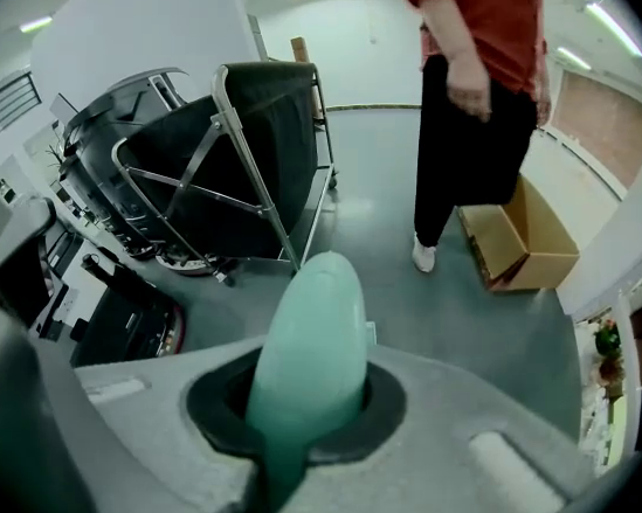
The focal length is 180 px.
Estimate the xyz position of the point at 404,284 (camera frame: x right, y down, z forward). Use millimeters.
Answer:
(375, 129, 769)

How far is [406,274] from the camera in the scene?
795mm

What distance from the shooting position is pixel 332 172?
1080 mm

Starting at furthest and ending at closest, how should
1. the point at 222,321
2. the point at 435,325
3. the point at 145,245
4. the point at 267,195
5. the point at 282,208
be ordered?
the point at 145,245, the point at 222,321, the point at 435,325, the point at 282,208, the point at 267,195

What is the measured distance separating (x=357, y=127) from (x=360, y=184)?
1.42 m

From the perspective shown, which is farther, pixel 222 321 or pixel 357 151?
pixel 357 151

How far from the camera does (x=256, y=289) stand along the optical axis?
0.86m

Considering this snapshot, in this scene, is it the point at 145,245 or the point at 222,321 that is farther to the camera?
the point at 145,245

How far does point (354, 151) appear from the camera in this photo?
1.57 metres

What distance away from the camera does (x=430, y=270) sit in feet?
2.57

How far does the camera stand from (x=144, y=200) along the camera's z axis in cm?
42.4

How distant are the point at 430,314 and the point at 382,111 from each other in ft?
10.94

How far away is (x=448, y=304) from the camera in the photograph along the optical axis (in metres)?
0.69

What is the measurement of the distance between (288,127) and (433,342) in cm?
93.0

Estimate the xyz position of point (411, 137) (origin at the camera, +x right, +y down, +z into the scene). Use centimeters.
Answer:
(108.1, -136.2, 170.7)

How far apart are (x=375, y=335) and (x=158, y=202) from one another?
954 millimetres

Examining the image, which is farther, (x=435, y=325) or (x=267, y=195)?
(x=435, y=325)

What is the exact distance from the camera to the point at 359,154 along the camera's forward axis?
4.981 feet

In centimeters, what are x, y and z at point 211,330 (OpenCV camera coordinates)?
(-53.1, 37.3, 74.6)

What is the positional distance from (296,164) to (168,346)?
100.9 centimetres

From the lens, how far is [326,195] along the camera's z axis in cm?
119.2

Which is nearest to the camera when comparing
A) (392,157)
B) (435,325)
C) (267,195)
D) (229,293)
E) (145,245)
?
(267,195)

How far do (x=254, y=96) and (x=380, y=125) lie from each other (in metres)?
2.43
